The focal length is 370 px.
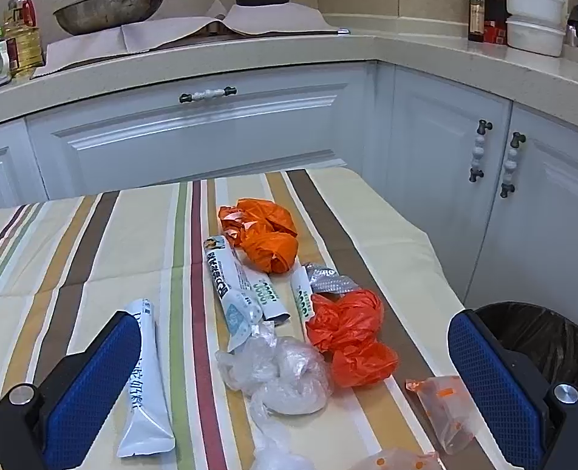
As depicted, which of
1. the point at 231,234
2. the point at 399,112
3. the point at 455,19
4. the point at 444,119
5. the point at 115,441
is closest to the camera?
the point at 115,441

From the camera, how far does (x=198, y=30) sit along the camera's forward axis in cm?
67.7

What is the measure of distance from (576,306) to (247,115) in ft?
2.434

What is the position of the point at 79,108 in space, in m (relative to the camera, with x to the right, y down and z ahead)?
(-0.417, -0.244, 0.630)

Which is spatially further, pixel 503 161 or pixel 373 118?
pixel 373 118

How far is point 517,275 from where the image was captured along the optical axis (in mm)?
594

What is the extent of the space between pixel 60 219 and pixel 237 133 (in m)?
0.437

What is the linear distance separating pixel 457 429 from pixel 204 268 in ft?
0.894

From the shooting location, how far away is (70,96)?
1.960ft

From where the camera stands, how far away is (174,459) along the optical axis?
203 mm

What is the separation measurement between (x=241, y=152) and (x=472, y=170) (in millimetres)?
484

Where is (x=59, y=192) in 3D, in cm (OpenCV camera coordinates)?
(-49.7, -8.5, 70.1)

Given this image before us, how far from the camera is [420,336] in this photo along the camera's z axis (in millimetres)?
284

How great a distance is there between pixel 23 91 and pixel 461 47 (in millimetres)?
876

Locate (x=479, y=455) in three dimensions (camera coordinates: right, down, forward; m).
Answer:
(0.122, 0.145, 0.190)

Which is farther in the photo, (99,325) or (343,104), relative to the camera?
(343,104)

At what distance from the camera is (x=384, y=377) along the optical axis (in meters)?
0.230

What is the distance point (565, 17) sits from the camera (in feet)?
2.284

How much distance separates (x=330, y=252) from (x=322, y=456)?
0.220m

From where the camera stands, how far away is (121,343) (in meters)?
0.100

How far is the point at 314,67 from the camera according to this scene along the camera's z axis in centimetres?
77.3

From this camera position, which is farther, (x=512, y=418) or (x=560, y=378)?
(x=560, y=378)

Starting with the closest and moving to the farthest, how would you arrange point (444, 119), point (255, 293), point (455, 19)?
point (255, 293), point (444, 119), point (455, 19)
